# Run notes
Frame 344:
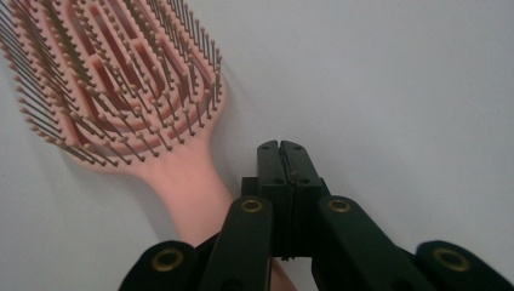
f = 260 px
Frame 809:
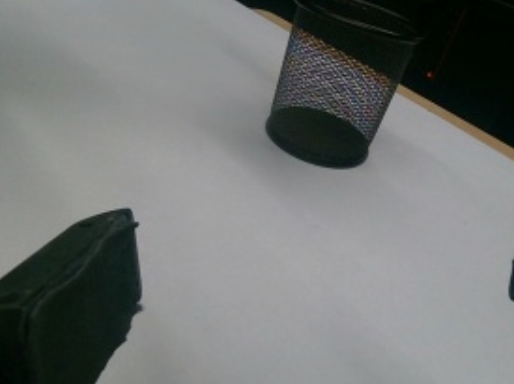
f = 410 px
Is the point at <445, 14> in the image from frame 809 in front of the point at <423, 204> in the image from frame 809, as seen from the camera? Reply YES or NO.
NO
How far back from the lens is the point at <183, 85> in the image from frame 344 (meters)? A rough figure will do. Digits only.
0.10
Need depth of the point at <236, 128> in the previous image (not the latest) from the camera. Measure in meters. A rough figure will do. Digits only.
0.12
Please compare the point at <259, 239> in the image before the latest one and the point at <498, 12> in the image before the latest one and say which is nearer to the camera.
point at <259, 239> in the image before the latest one
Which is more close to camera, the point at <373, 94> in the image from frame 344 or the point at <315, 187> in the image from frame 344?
point at <315, 187> in the image from frame 344
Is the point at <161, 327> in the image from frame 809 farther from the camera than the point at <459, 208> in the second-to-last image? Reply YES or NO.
YES
